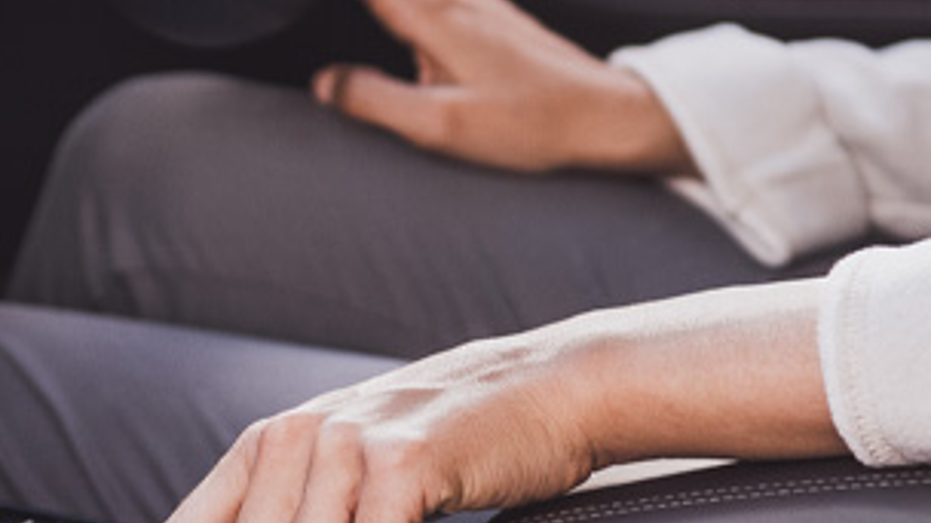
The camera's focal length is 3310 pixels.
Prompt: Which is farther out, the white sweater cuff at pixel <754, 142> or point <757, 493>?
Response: white sweater cuff at pixel <754, 142>

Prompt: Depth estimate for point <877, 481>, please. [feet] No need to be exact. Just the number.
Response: 3

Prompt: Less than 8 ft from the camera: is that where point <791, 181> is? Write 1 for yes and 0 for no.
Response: 1

